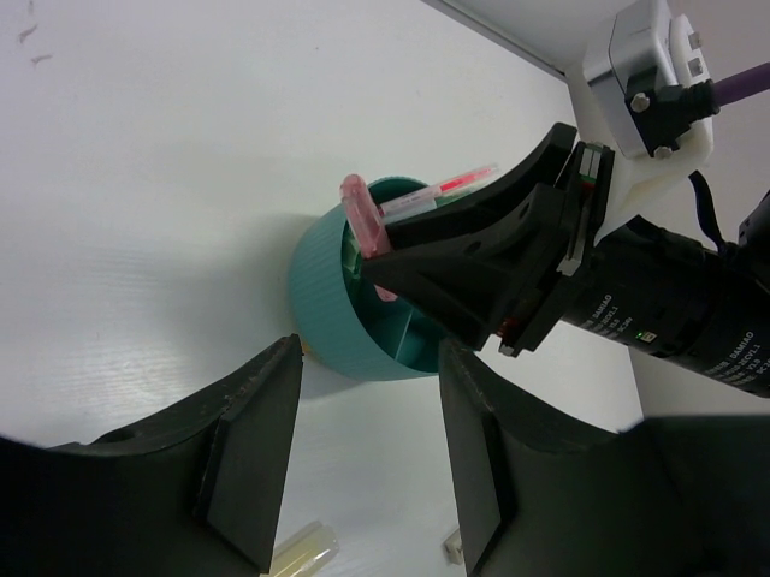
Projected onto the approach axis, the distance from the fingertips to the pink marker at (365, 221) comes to 11.1 cm.
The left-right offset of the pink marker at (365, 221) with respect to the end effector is 0.5 cm to the left.
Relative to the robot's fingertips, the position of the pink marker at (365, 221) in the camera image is higher.
